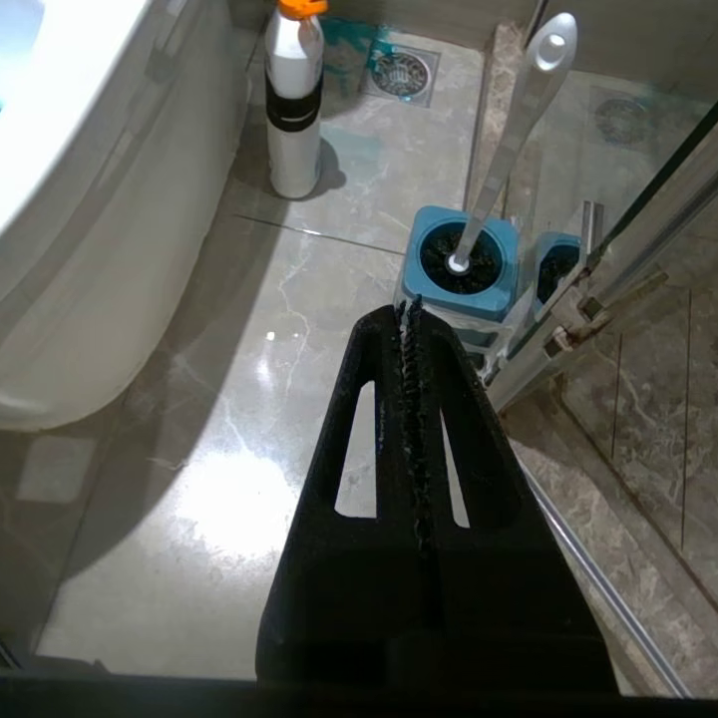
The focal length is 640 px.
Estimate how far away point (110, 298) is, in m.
0.609
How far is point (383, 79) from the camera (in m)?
0.897
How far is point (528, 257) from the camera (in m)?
0.566
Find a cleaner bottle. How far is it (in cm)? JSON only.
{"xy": [296, 38], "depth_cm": 59.8}
